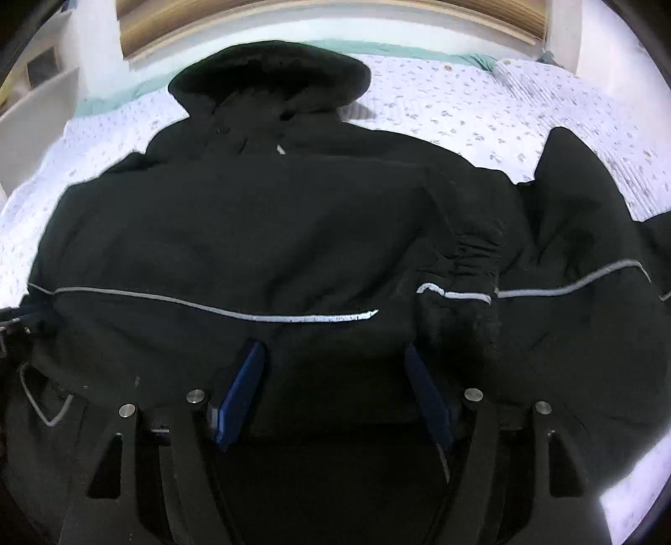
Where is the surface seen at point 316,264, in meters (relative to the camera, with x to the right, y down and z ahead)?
(-0.009, -0.008, 0.132)

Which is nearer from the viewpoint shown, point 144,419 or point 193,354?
point 144,419

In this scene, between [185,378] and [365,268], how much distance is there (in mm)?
115

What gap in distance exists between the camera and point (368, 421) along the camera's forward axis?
100 millimetres

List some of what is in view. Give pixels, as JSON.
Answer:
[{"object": "jacket", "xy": [251, 227]}]

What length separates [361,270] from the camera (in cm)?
12.9

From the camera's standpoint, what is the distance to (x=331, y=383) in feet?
0.368

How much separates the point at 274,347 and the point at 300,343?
0.013 meters

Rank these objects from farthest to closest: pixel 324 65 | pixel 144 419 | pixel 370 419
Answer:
pixel 324 65, pixel 370 419, pixel 144 419

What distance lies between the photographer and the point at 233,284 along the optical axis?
0.438ft

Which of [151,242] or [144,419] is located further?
[151,242]

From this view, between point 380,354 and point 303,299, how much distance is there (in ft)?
0.155

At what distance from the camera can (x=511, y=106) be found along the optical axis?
298 millimetres

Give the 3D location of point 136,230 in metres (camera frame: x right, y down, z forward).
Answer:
(-0.138, -0.035, 0.140)

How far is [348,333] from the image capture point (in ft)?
0.407

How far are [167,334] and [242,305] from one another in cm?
5.3

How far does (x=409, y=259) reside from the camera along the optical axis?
13.4cm

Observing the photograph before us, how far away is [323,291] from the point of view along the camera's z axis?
0.131m
